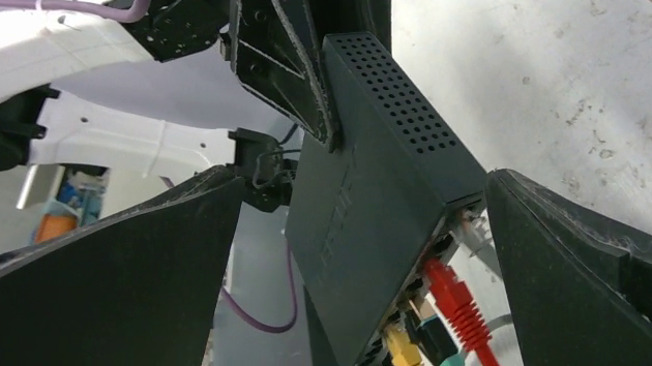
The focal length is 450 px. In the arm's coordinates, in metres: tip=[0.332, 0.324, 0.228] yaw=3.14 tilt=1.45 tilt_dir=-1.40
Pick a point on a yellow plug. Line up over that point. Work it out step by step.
Yellow plug: pixel (402, 348)
Spot straight below the gripper: (409, 187)
Offset right in the image ~ -0.052 m
Offset up in the image ~ -0.050 m
Image right, in the arm's axes = (cos(yaw), sin(yaw)) = (cos(3.14), sin(3.14)) = (-1.000, 0.002)
Image up, in the arm's axes = (-sin(yaw), cos(yaw)) = (-0.002, -1.000)
Move = offset right * image right + offset up * image up = -0.052 * (-1.000, 0.002) + (-0.050) * (-0.002, -1.000) = (0.052, 0.050) m
New position = tip + move = (0.332, 0.324) + (0.052, 0.050) = (0.384, 0.374) m
Length of the move = sqrt(0.052**2 + 0.050**2) = 0.072 m
Already lined up (within 0.02 m)? 0.072 >= 0.02, so no
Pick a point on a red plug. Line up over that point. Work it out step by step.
Red plug: pixel (454, 301)
Spot straight below the gripper: (409, 187)
Offset right in the image ~ -0.007 m (measured parallel to the ground, though from here the point appears right of the landing spot)
Offset up in the image ~ -0.036 m
Image right, in the arm's axes = (cos(yaw), sin(yaw)) = (cos(3.14), sin(3.14)) = (-1.000, 0.002)
Image up, in the arm's axes = (-sin(yaw), cos(yaw)) = (-0.002, -1.000)
Move = offset right * image right + offset up * image up = -0.007 * (-1.000, 0.002) + (-0.036) * (-0.002, -1.000) = (0.007, 0.036) m
New position = tip + move = (0.332, 0.324) + (0.007, 0.036) = (0.339, 0.360) m
Length of the move = sqrt(0.007**2 + 0.036**2) = 0.037 m
Already lined up (within 0.02 m)? 0.037 >= 0.02, so no
